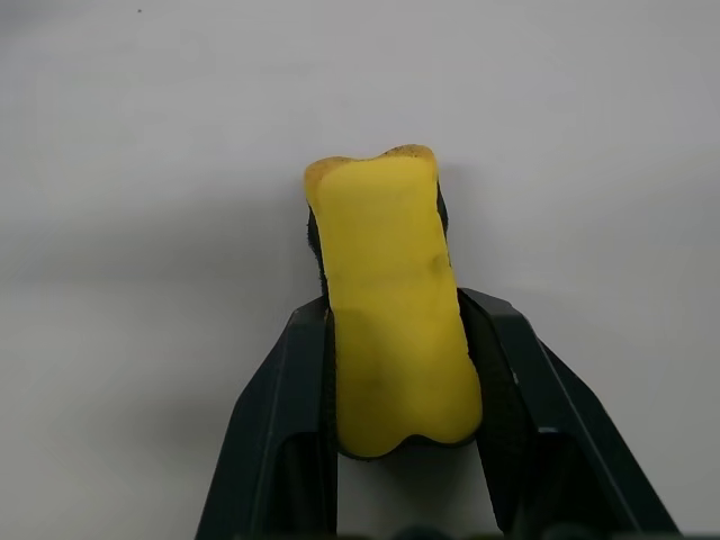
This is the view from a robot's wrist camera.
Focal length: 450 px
How far from the spot at pixel (x=411, y=341) is the eraser at (x=394, y=316), in mm? Return JSON.
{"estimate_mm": 6}
What distance separates the spot at pixel (x=585, y=405) from the camera, in mm? Return JSON.
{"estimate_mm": 64}
Say the depth of the eraser at (x=394, y=316). Answer in mm. Return JSON.
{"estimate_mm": 85}
